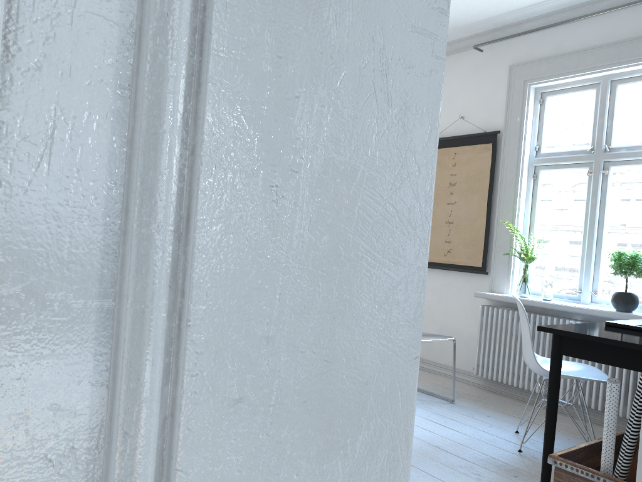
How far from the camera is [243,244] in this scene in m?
0.20

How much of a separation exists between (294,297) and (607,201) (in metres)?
4.13

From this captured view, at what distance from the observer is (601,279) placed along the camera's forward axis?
384 cm

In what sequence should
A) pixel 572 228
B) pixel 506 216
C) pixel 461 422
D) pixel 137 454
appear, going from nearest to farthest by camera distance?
pixel 137 454 < pixel 461 422 < pixel 572 228 < pixel 506 216

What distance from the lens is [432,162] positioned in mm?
261

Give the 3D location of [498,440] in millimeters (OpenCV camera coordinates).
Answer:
(1003, 1069, 3137)

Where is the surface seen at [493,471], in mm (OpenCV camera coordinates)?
(836, 1063, 2691)

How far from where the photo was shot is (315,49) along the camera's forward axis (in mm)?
215

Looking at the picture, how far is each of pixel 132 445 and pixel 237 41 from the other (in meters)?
0.14

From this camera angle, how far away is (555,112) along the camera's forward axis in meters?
4.18

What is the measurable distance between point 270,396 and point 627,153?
162 inches

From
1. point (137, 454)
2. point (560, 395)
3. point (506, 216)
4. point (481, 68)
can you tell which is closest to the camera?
point (137, 454)

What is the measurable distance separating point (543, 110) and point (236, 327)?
14.8ft

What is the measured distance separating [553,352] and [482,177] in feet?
7.83

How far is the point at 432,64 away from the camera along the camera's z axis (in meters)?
0.26

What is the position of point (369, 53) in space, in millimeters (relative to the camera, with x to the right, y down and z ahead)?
(20, -83, 232)

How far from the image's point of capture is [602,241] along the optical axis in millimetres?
3829

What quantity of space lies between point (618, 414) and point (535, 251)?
1268mm

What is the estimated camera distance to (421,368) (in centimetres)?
484

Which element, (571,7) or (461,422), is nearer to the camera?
(461,422)

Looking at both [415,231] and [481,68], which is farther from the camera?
[481,68]

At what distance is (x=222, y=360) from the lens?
20cm

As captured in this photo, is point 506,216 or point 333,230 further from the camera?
point 506,216
